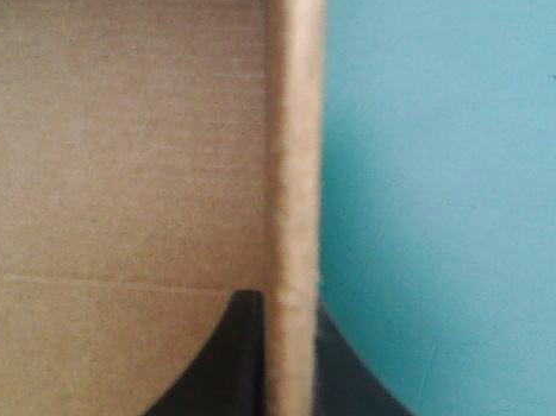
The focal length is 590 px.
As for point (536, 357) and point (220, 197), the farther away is point (536, 357).
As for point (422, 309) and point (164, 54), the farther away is point (422, 309).
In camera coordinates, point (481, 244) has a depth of 248 millimeters.
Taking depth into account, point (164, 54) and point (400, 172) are 130 millimeters apart.
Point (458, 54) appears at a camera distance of 256 millimeters.
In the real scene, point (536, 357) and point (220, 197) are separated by 153 millimeters, point to point.
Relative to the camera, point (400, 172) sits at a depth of 257 millimeters.
